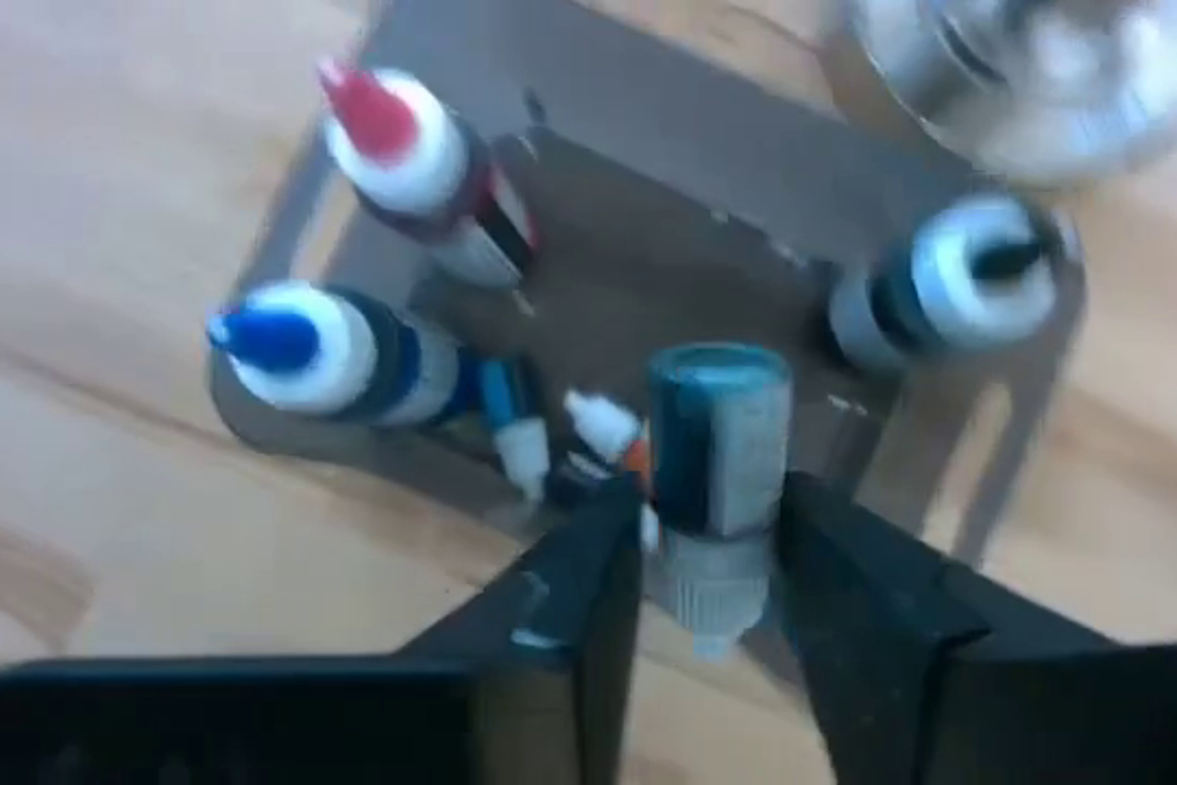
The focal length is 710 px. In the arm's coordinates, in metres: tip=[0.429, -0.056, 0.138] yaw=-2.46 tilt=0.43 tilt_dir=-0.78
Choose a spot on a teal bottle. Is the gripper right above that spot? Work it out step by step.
Teal bottle: at (720, 437)
Where the gripper would land: (723, 512)
Offset right in the image ~ -0.001 m
Offset up in the image ~ 0.011 m
Image right, in the arm's axes = (cos(yaw), sin(yaw)) = (cos(-2.46), sin(-2.46)) = (-0.777, -0.630)
Image up, in the arm's axes = (-sin(yaw), cos(yaw)) = (0.630, -0.777)
Move = offset right * image right + offset up * image up = -0.001 * (-0.777, -0.630) + 0.011 * (0.630, -0.777) = (0.008, -0.008) m
New position = tip + move = (0.429, -0.056) + (0.008, -0.008) = (0.437, -0.064) m
Length of the move = sqrt(0.008**2 + (-0.008)**2) = 0.011 m
Lined up (within 0.02 m)? 0.011 < 0.02, so yes
